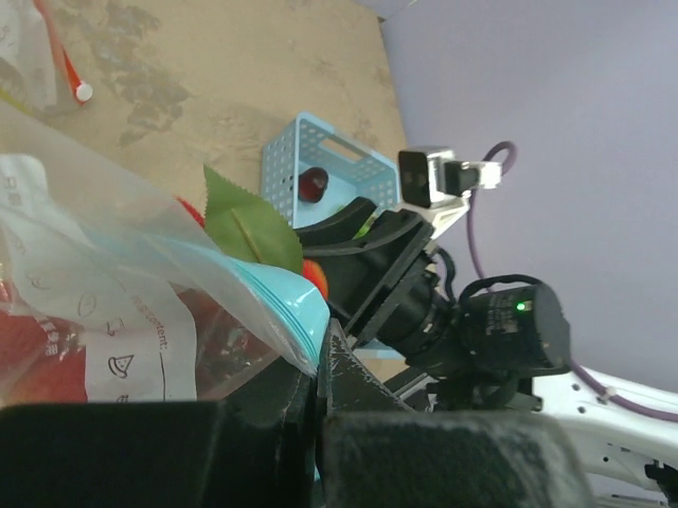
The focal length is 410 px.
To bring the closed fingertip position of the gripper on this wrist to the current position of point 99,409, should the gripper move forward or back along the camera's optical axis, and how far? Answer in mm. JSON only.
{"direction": "back", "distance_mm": 115}

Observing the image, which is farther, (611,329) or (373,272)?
(611,329)

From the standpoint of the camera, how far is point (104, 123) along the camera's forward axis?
1.339 feet

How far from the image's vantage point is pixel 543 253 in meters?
0.748

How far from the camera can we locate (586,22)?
0.668 metres

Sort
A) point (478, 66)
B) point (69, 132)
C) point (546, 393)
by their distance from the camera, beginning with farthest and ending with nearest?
point (478, 66), point (69, 132), point (546, 393)

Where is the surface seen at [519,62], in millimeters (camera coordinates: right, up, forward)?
(317, 353, 739)

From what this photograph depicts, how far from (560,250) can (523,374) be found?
51.6 centimetres

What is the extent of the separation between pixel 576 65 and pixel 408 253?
64.2 cm

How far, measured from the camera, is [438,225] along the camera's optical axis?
11.17 inches

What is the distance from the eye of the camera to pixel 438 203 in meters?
0.290

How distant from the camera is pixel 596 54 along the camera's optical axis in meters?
0.663

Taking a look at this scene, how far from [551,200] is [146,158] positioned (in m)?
0.651

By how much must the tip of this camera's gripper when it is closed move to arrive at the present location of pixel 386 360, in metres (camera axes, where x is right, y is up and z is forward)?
(0.077, -0.144, 0.530)

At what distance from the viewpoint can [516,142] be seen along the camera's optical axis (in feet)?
2.485

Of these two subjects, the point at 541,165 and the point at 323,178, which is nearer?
the point at 323,178

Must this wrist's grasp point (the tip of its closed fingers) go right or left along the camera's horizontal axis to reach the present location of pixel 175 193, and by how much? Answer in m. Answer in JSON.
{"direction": "left", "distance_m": 0.178}

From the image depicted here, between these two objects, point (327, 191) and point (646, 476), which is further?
point (327, 191)

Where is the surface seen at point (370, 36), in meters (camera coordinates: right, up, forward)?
(0.052, 0.446, 0.825)

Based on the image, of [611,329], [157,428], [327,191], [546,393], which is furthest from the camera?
[611,329]

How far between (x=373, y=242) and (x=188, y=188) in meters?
0.301

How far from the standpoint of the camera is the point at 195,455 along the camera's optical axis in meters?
0.031

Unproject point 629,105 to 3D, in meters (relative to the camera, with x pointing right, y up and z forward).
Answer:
(0.450, 0.241, 0.642)

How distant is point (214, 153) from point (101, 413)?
1.663 feet

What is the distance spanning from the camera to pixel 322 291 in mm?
235

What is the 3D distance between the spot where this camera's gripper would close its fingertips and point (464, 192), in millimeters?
178

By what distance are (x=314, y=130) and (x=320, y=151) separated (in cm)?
4.8
